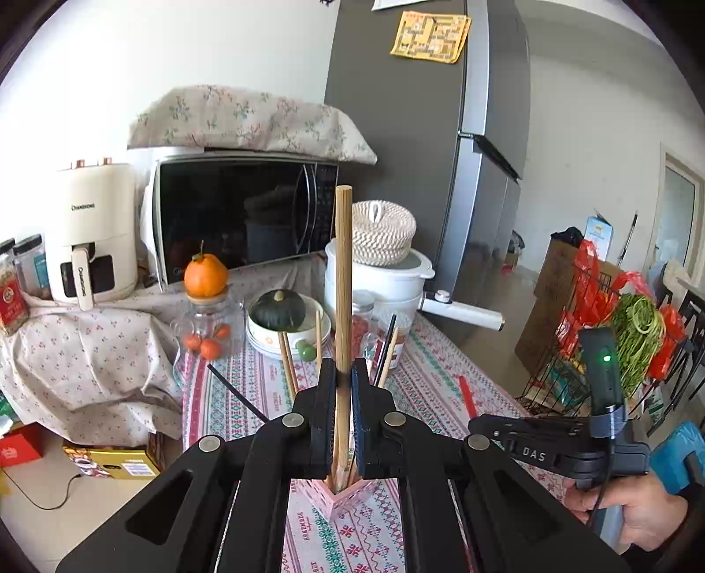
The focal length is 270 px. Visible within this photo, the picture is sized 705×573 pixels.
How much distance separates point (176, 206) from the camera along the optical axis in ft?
1.35

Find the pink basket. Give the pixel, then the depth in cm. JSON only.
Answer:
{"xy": [337, 496], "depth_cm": 19.8}

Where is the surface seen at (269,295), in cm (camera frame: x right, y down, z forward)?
(-14.6, -0.3, 50.9)

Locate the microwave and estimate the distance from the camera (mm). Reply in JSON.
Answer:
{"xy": [239, 211], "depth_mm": 522}

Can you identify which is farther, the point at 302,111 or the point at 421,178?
the point at 421,178

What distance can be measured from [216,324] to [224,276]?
0.13m

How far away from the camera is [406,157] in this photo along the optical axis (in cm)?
69.5

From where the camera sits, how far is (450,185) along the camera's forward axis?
0.64 m

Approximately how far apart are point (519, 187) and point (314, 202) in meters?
1.16

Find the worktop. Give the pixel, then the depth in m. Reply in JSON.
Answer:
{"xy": [435, 379], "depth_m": 0.505}

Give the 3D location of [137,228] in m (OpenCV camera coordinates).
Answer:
(-0.483, -0.159, 0.479)

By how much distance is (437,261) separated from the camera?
726 mm

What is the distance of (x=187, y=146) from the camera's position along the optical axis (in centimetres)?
34.9

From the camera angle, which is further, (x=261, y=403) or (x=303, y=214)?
(x=303, y=214)

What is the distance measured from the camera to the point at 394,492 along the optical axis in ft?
0.94

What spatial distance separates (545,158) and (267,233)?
2.94m

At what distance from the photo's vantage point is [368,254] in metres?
0.49

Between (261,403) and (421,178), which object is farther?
(421,178)

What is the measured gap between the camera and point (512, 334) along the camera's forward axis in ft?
4.43

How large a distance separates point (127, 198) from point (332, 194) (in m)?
0.51
